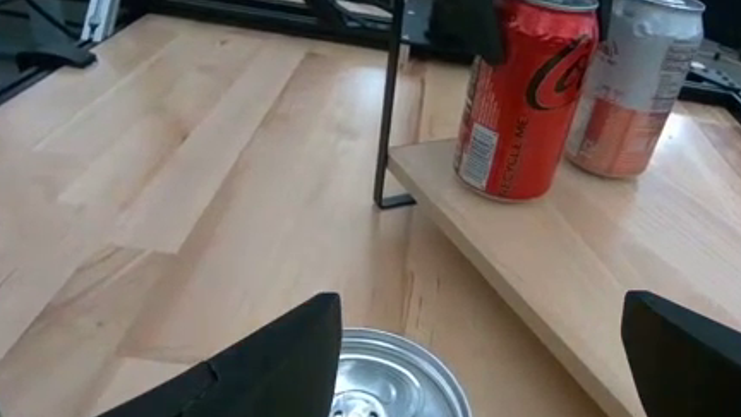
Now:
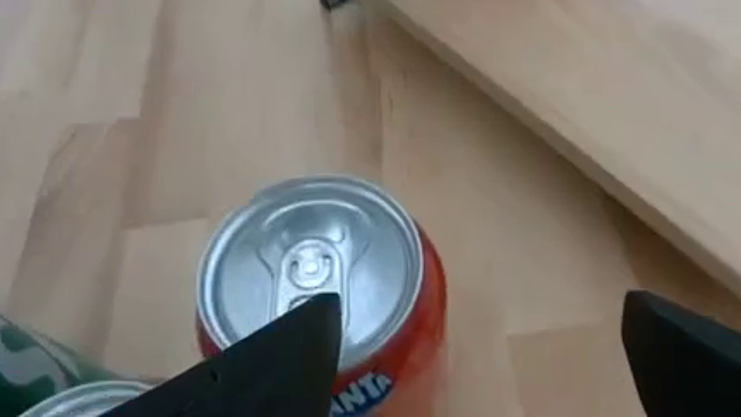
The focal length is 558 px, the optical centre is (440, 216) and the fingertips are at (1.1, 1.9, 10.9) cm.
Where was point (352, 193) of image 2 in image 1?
[407, 357]
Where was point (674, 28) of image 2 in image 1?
[696, 297]
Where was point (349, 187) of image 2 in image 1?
[404, 352]
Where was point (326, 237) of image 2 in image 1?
[376, 394]
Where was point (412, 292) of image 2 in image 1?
out of view
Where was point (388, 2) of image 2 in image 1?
[441, 212]
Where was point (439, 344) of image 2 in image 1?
out of view
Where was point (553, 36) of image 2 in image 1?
[584, 276]
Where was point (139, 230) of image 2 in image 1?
[135, 361]
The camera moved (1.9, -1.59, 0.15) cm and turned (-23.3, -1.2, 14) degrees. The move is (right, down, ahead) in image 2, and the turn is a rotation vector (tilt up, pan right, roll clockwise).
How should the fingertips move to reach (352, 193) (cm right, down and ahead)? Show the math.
Match in image 1: (407, 357)
Lens distortion: small
Without the rotation = (407, 357) rotated by (23.3, 1.2, -14) degrees = (426, 131)
Disparity in x = 426 - 352 = 74 px
Pixels from centre = 426 - 440 = -14 px
Depth = (focal length * move right - pixels from centre * move ahead) / disparity = (558 * 1.9 - (-14) * 0.15) / 74 = (1060.2 - (-2.1)) / 74 = 1062.3 / 74 = 14.4 cm
Right of the camera = (x - centre x) * depth / focal length = (352 - 440) * 14.4 / 558 = -2.3 cm
Down from the camera = (y - centre y) * depth / focal length = (193 - 216) * 14.4 / 558 = -0.6 cm
From the fingertips = (right, down, depth) - fingertips = (-2.3, -0.6, 14.4) - (1.1, 1.9, 10.9) = (-3.4, -2.5, 3.5) cm
Would the fingertips close on that exact spot? no
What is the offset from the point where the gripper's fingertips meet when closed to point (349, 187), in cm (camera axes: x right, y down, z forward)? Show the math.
Match in image 1: (404, 352)
Lens distortion: small
Without the rotation = (404, 352) rotated by (23.3, 1.2, -14) degrees = (422, 127)
Disparity in x = 422 - 349 = 73 px
Pixels from centre = 422 - 440 = -18 px
Depth = (focal length * move right - pixels from centre * move ahead) / disparity = (558 * 1.9 - (-18) * 0.15) / 73 = (1060.2 - (-2.7)) / 73 = 1062.9 / 73 = 14.6 cm
Right of the camera = (x - centre x) * depth / focal length = (349 - 440) * 14.6 / 558 = -2.4 cm
Down from the camera = (y - centre y) * depth / focal length = (187 - 216) * 14.6 / 558 = -0.8 cm
From the fingertips = (right, down, depth) - fingertips = (-2.4, -0.8, 14.6) - (1.1, 1.9, 10.9) = (-3.5, -2.7, 3.7) cm
Would the fingertips close on that exact spot? no
